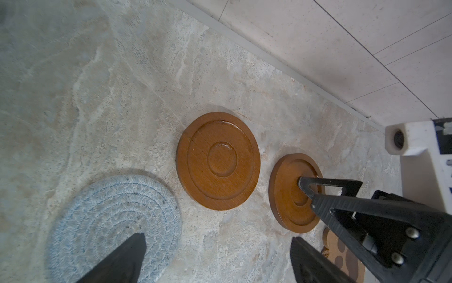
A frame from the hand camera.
To grasp the wooden disc near (x=217, y=155), the gripper must open about 0.109 metres.
The z-distance from the camera to the wooden disc near (x=217, y=155) is 0.192 metres.
